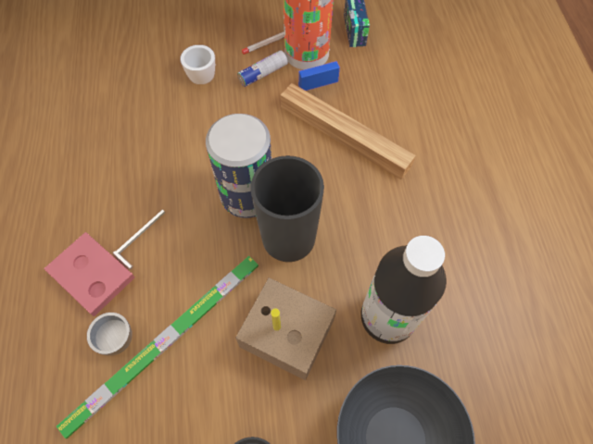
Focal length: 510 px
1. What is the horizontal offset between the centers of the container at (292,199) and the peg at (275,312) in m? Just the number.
0.119
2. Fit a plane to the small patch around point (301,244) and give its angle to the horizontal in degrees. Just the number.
88
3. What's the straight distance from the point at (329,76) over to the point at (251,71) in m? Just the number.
0.105
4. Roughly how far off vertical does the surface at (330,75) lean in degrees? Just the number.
1
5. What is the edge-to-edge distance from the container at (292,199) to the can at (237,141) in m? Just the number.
0.007
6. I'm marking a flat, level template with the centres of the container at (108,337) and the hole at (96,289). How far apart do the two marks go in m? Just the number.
0.055
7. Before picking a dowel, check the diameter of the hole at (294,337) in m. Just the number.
0.015
